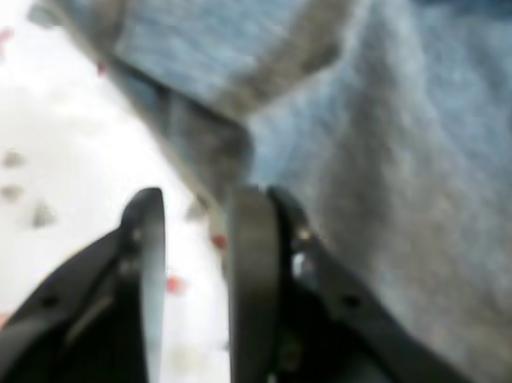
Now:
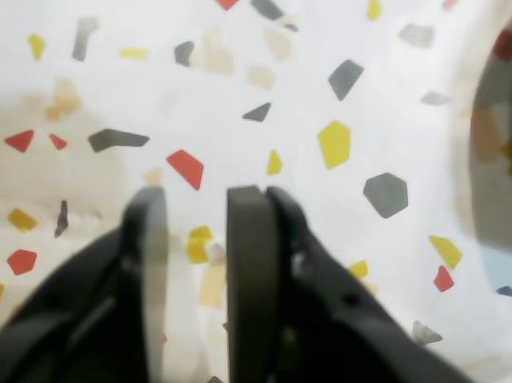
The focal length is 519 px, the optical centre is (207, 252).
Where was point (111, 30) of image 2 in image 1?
out of view
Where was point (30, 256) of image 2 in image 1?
out of view
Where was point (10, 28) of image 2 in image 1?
out of view
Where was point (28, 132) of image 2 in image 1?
out of view
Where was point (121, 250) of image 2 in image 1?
on the gripper
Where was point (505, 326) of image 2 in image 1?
out of view
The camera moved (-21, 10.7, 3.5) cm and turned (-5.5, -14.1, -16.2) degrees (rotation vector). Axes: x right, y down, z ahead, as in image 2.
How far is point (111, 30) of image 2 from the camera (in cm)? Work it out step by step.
Same point in image 1: out of view, so can't triangulate
Depth ≈ 16.8 cm
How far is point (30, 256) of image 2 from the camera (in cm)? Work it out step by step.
Same point in image 1: out of view, so can't triangulate
Depth ≈ 17.5 cm
